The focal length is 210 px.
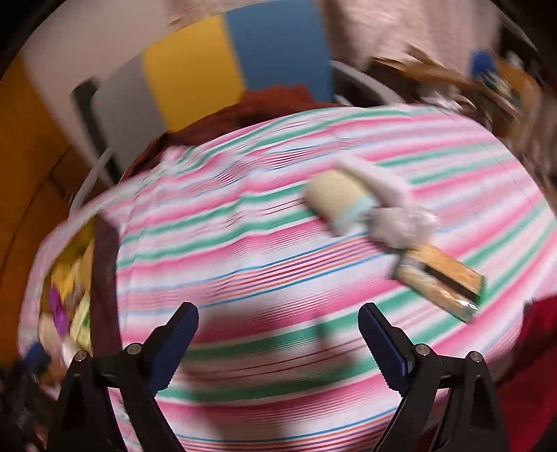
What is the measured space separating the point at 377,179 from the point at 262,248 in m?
0.142

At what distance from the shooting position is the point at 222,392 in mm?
159

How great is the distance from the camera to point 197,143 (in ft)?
1.946

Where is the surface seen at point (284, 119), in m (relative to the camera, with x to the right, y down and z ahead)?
(0.013, -0.234, 0.357)

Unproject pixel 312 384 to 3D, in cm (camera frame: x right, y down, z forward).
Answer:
(3.0, 12.0, 15.1)

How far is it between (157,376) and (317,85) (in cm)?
96.9

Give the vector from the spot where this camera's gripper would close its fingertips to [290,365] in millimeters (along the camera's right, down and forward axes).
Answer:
(10, 70, 36)

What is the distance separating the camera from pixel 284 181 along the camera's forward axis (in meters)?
0.285

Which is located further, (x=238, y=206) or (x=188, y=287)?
(x=238, y=206)

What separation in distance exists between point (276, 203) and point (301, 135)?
6.03 inches

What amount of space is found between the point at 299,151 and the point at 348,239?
170 mm

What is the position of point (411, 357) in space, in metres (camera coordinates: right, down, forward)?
(0.052, 0.044, 0.062)

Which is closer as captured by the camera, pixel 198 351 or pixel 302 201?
pixel 198 351

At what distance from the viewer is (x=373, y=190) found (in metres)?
0.200

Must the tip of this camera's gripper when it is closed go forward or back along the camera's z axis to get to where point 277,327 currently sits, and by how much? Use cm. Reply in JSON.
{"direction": "forward", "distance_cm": 5.8}

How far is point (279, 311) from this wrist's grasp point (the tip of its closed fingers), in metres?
0.072

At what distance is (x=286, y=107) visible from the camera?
1.220 feet

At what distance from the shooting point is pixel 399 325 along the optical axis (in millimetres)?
160

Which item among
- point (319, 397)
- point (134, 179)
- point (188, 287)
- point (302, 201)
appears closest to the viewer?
point (319, 397)

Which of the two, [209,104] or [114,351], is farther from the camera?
[209,104]

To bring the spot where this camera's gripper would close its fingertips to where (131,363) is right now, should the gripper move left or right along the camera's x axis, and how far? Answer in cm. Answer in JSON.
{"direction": "left", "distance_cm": 5.5}

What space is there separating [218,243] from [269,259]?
0.069m

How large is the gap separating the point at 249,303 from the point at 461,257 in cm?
24.1

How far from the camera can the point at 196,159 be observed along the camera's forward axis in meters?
0.355

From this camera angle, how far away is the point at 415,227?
0.158m

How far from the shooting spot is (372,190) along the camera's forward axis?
202 mm

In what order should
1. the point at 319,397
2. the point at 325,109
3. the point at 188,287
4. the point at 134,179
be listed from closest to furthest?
the point at 319,397 → the point at 188,287 → the point at 325,109 → the point at 134,179
